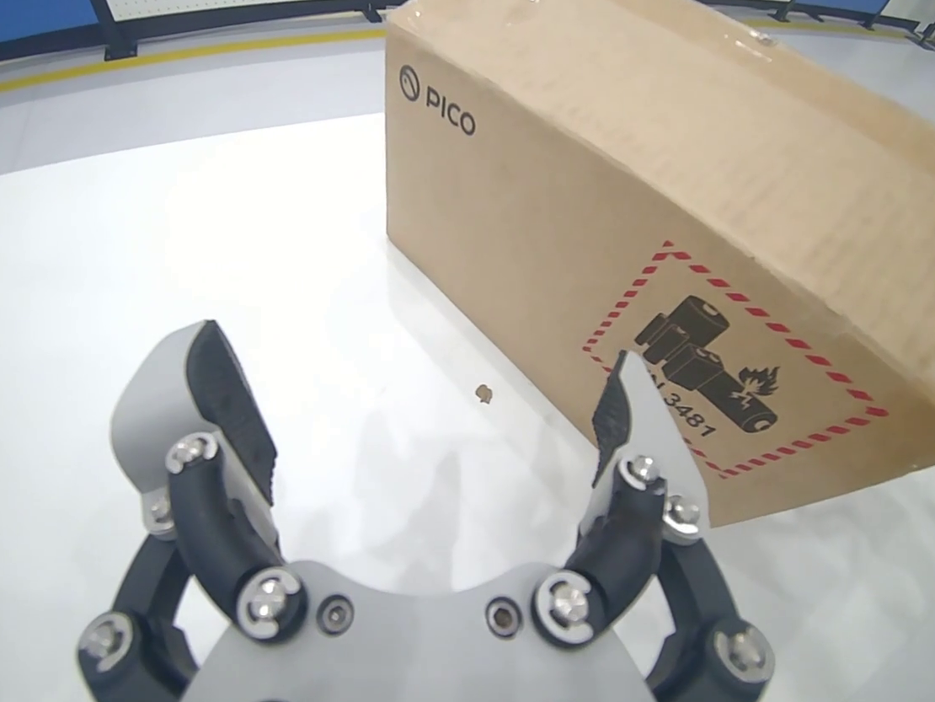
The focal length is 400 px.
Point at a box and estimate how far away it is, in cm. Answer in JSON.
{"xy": [627, 224], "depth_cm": 16.6}
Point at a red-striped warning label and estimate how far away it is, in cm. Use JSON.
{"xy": [734, 384], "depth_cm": 16.3}
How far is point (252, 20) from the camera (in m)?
1.856
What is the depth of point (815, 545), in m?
0.231
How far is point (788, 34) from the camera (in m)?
2.596
